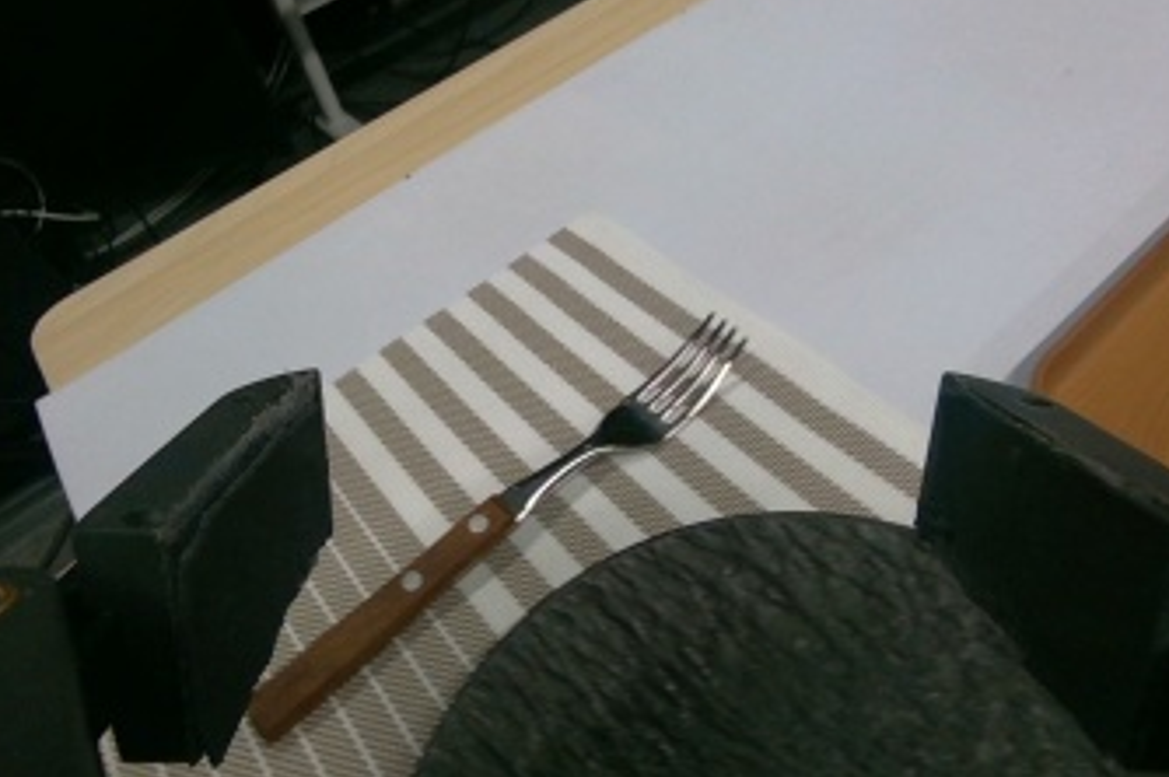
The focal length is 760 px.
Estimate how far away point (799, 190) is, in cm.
34.2
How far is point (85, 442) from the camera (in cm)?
32.1
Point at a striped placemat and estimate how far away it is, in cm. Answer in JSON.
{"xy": [491, 390], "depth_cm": 30.1}
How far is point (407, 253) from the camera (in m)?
0.363
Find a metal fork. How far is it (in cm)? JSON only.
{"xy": [666, 404], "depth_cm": 28.2}
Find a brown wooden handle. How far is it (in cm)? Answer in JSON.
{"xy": [295, 691], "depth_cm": 22.9}
